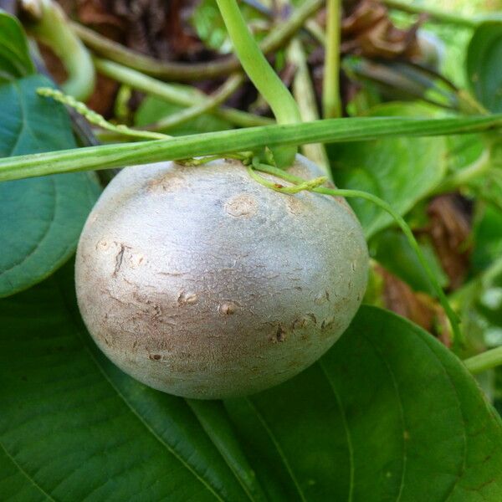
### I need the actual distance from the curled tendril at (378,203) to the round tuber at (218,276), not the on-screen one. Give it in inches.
1.9 in

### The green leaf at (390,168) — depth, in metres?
0.349 m

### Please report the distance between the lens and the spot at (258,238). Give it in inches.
8.4 in

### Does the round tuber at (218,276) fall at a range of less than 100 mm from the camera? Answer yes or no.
No

